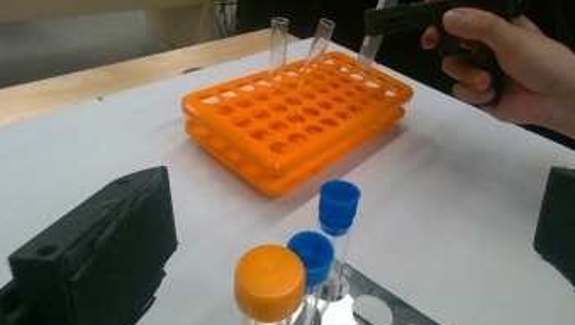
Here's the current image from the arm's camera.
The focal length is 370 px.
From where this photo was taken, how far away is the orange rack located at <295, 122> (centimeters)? 34.5 cm.
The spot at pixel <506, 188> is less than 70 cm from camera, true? Yep.
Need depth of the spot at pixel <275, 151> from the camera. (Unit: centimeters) 30.7 cm.
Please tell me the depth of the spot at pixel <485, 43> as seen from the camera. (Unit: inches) 11.8 in.
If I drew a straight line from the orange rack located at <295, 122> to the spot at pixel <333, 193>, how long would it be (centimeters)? 20.6 cm.
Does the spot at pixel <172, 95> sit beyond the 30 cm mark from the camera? Yep.
